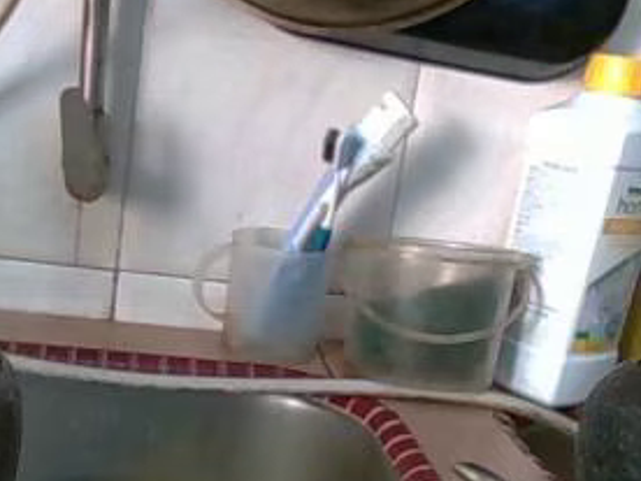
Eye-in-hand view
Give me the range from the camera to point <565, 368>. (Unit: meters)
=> 0.63 meters
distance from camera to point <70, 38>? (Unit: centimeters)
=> 62 centimeters
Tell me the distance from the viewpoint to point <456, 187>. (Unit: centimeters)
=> 70 centimeters
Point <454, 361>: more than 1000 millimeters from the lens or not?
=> No
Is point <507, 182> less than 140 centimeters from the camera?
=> Yes
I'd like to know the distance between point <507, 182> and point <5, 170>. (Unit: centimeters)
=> 36 centimeters
